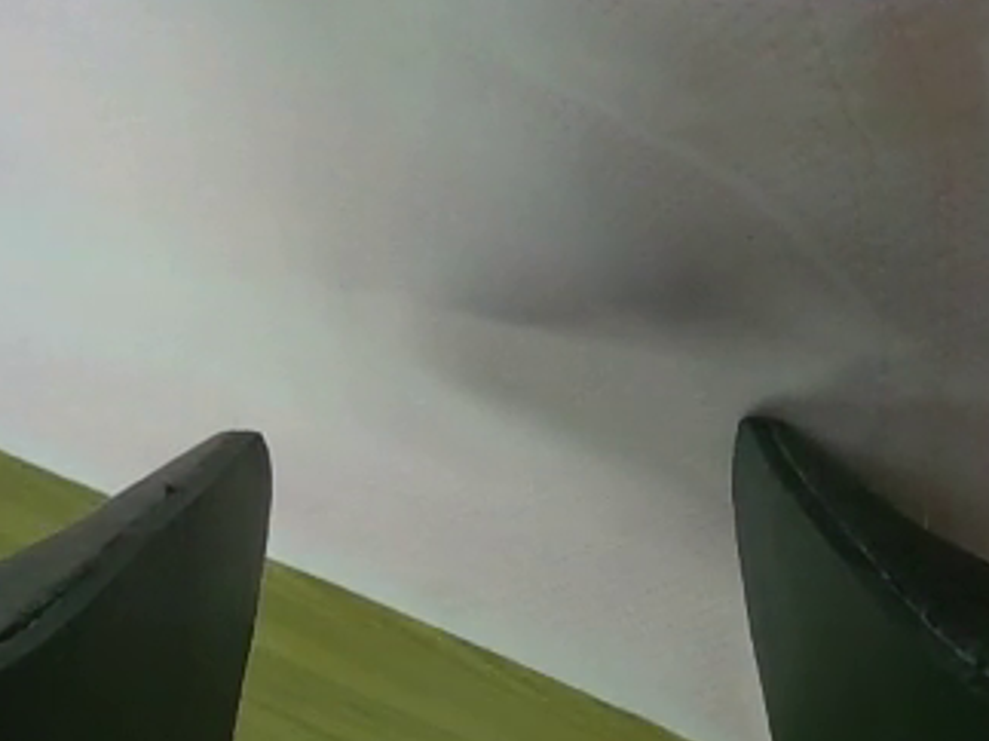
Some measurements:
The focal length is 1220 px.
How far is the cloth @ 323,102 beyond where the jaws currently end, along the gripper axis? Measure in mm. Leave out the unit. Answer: 28
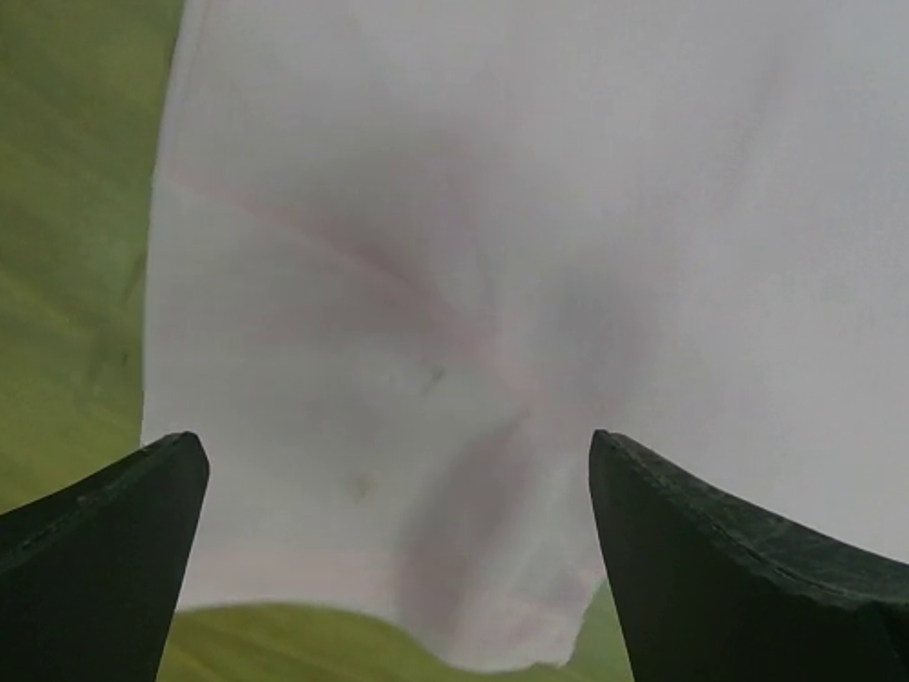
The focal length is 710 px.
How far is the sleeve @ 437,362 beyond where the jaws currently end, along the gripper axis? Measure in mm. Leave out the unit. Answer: 51
